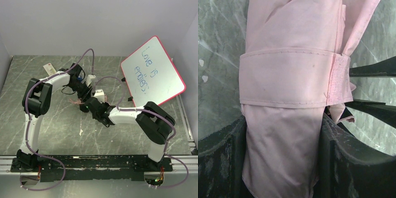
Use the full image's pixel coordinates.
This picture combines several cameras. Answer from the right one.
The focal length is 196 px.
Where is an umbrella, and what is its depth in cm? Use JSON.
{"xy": [292, 71], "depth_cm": 9.6}
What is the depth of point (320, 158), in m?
0.111
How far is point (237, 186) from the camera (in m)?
0.095
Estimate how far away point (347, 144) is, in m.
0.083
